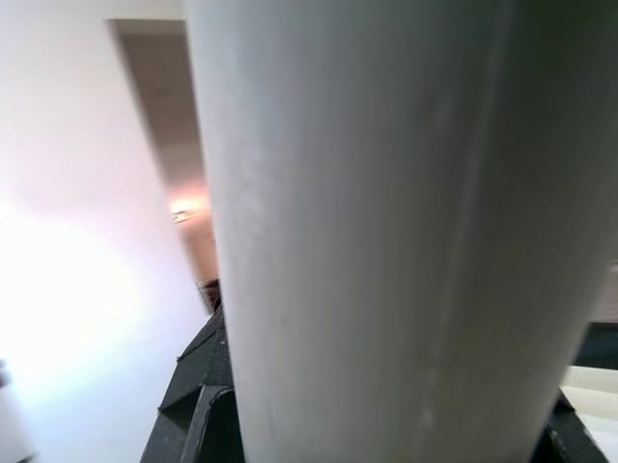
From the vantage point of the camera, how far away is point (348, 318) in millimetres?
47

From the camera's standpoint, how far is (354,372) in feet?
0.169

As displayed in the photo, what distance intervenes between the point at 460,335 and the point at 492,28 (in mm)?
32

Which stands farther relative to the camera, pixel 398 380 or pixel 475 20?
pixel 398 380

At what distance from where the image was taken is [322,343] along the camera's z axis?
0.161ft

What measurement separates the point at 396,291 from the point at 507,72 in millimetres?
24

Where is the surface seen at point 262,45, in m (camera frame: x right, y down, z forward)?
(-0.004, -0.017, 0.036)

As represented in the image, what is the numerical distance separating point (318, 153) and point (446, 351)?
2.9 centimetres

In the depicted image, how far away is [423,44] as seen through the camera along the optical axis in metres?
0.033

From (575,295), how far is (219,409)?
53mm

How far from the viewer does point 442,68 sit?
1.30 inches

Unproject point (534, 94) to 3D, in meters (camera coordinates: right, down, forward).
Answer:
(0.019, -0.011, 0.033)

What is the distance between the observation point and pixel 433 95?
0.034 metres

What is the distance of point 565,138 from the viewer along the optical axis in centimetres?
3.4

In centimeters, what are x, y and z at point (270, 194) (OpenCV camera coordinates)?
(-0.4, -0.3, 4.1)

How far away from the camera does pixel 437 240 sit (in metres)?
0.039

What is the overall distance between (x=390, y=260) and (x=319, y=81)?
0.064 ft

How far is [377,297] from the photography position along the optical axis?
44 mm
